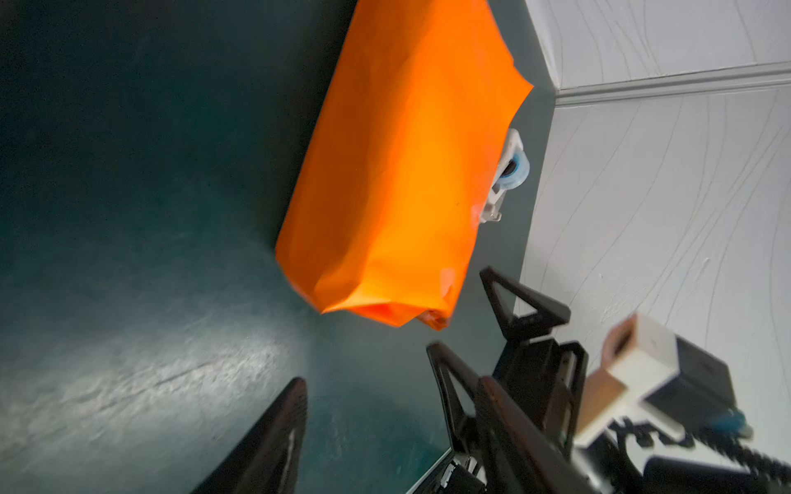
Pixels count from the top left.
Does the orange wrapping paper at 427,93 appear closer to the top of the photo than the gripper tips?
Yes.
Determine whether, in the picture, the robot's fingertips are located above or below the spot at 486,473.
Above.
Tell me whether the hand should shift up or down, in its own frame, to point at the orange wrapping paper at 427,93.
Up.
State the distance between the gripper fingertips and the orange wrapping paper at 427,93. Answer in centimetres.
13.9 centimeters.
